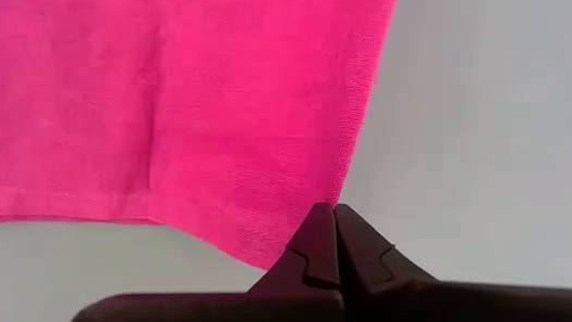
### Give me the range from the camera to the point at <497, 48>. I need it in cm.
18.2 centimetres

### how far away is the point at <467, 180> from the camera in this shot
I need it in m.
0.195 metres

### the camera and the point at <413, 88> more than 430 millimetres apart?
no

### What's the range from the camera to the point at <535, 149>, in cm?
19.6 centimetres

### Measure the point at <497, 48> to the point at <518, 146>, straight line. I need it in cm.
5.7 centimetres

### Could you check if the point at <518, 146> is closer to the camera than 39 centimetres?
yes

